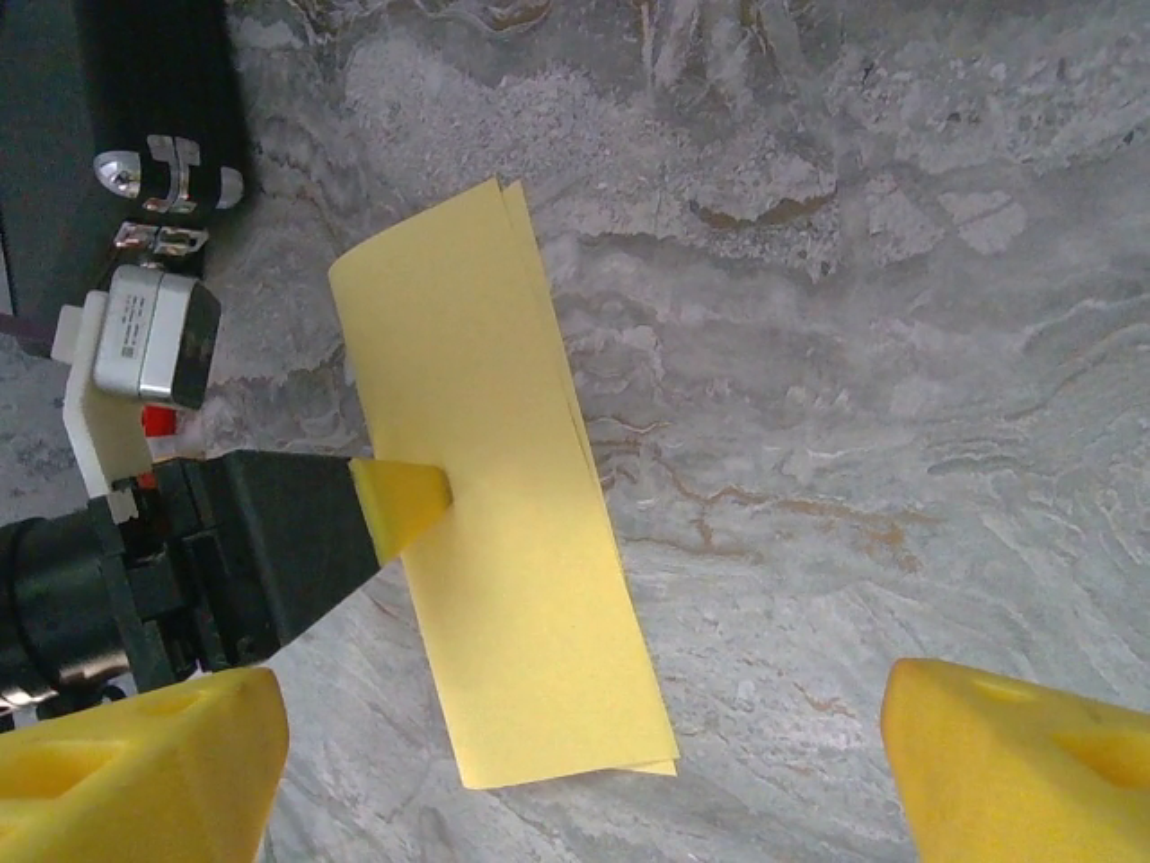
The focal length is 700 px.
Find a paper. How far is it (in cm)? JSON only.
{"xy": [536, 651], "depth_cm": 25.2}
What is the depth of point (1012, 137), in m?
0.14
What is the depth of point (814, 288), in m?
0.17
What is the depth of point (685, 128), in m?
0.19
